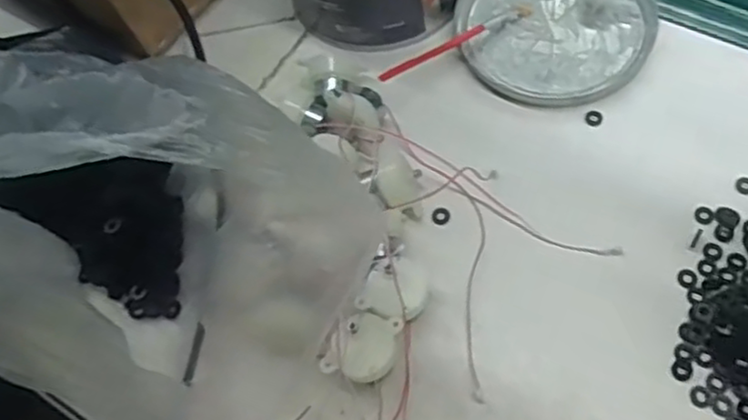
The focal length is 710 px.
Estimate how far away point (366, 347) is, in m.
0.345
